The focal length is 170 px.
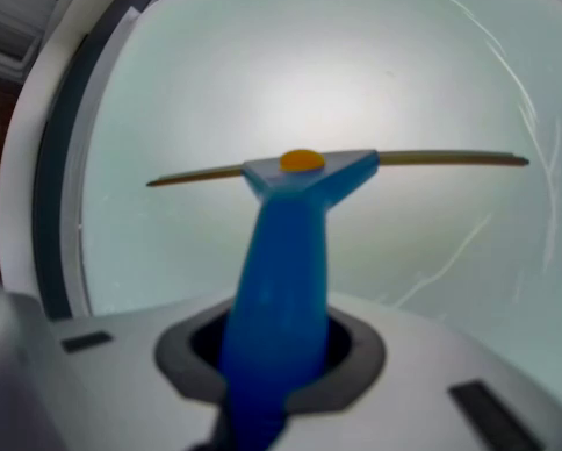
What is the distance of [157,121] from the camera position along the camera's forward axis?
0.183 meters

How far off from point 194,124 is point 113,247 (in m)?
0.243

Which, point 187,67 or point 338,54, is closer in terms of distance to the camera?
point 338,54

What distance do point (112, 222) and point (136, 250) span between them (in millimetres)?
90

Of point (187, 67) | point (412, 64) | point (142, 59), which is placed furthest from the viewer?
point (142, 59)

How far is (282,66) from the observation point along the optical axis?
143 mm

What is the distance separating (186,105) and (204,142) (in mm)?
69

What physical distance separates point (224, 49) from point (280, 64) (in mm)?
92

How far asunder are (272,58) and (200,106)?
0.102 meters

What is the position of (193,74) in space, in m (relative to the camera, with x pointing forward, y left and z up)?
(0.166, 0.118, 0.200)

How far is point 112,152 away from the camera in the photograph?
220 millimetres

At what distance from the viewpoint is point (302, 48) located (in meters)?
0.136

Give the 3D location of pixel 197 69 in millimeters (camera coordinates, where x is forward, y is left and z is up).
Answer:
(164, 112, 208)

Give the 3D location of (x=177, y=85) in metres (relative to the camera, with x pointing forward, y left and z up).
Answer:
(0.173, 0.146, 0.193)

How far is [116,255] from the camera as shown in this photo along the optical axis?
21.9cm

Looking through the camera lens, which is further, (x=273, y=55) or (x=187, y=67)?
(x=187, y=67)

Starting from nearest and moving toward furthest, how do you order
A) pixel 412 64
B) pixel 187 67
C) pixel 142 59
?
1. pixel 412 64
2. pixel 187 67
3. pixel 142 59

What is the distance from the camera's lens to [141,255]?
19.9cm

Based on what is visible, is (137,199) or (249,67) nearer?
(249,67)

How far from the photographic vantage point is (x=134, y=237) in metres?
0.201

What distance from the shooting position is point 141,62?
0.662 feet

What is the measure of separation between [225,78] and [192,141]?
8.7 cm

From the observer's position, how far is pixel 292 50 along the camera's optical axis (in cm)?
13.8
